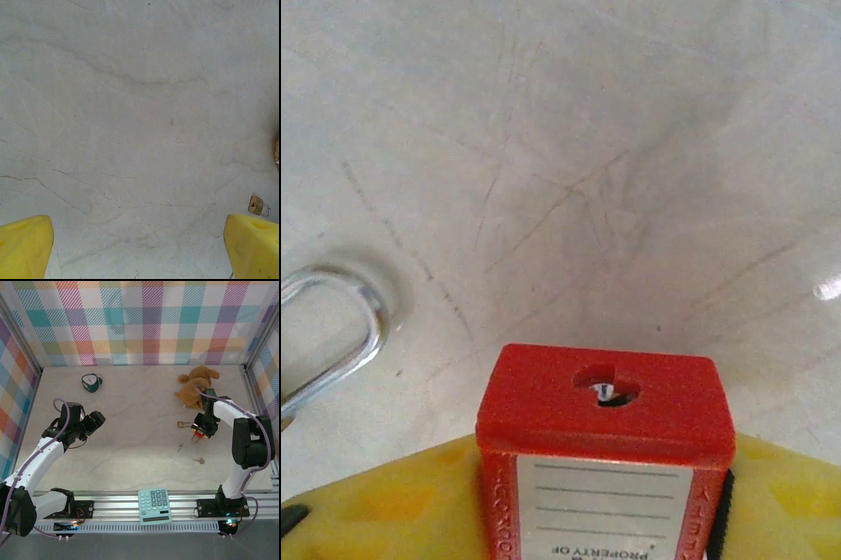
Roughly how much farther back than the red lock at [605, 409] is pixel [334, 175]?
By about 2.4 cm.
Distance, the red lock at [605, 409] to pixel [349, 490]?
I'd say 4.0 cm.
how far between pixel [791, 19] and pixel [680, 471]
~7.3 cm
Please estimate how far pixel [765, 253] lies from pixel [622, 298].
Just about 3.0 cm.
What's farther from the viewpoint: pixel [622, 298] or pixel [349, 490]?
Farther: pixel [622, 298]
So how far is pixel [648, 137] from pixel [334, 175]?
Straight line: 6.3 cm.
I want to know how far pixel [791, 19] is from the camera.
I'd estimate 7.0 cm.
